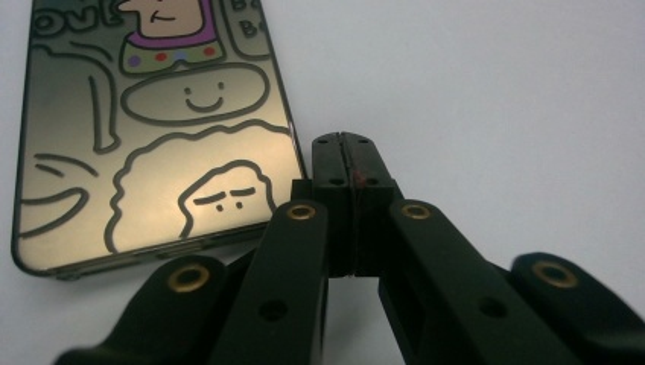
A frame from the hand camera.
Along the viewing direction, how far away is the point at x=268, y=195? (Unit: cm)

9.8

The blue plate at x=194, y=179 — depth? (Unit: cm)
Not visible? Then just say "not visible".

not visible

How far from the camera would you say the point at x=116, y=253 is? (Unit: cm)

8.8

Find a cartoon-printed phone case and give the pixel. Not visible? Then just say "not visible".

x=143, y=128

